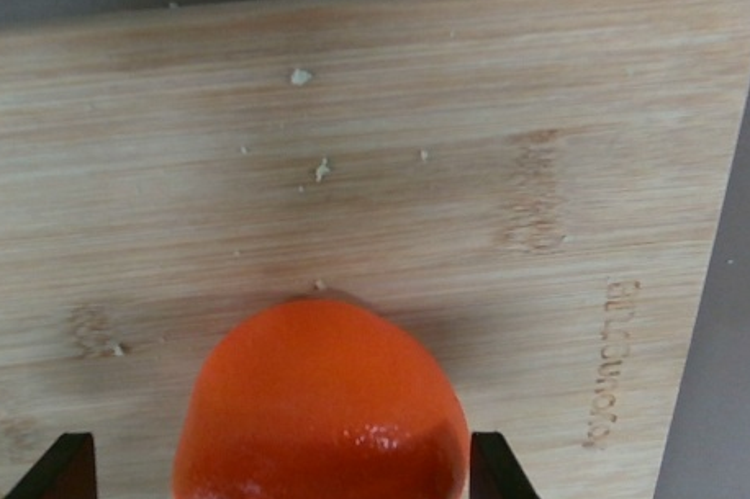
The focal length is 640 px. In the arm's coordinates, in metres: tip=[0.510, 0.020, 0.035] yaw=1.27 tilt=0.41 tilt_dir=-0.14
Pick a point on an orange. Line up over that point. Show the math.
Orange: at (321, 462)
Where the gripper would land: (284, 446)
Error right in the image: about 0.008 m
Error up in the image: about 0.021 m, after correcting for the viewing angle (in raw pixels, the point is below the landing spot)
Image right, in the arm's axes = (cos(yaw), sin(yaw)) = (cos(1.27), sin(1.27)) = (0.296, 0.955)
Image up, in the arm's axes = (-sin(yaw), cos(yaw)) = (-0.955, 0.296)
Move = error right * image right + error up * image up = 0.008 * (0.296, 0.955) + 0.021 * (-0.955, 0.296) = (-0.018, 0.014) m
Goal = tip + move = (0.510, 0.020) + (-0.018, 0.014) = (0.492, 0.034) m
Length of the move = sqrt((-0.018)^2 + 0.014^2) = 0.023 m
Lined up to begin with (within 0.02 m)? 0.023 >= 0.02, so no
